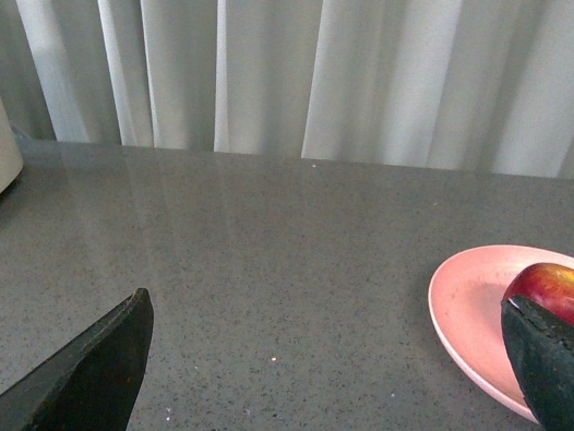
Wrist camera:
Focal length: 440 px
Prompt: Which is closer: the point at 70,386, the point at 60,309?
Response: the point at 70,386

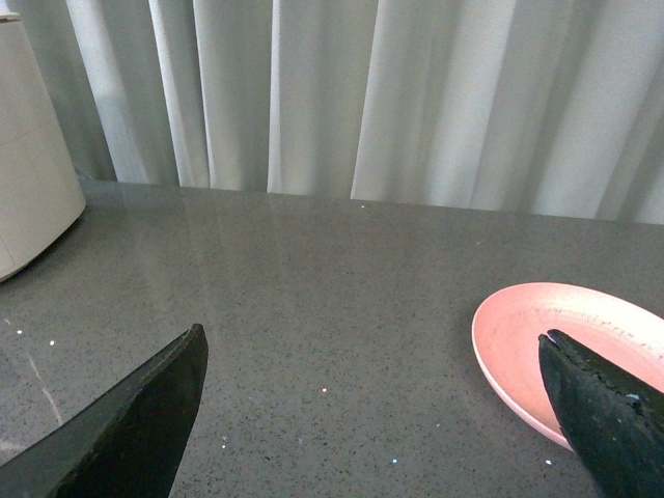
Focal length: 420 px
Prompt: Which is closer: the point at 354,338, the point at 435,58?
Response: the point at 354,338

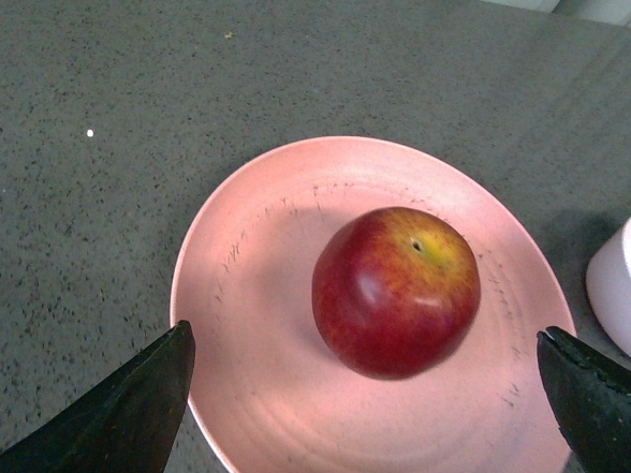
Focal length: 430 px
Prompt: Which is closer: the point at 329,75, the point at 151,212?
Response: the point at 151,212

